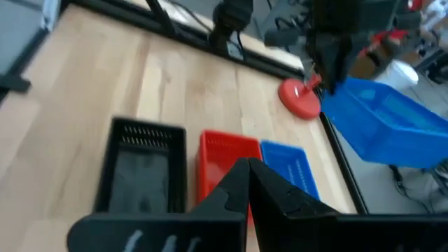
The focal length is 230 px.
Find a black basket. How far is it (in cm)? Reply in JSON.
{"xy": [145, 143], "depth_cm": 37.9}
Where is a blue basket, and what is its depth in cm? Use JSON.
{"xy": [394, 132], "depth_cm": 23.0}
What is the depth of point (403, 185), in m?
2.334
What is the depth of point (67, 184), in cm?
31.0
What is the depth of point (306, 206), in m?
0.061
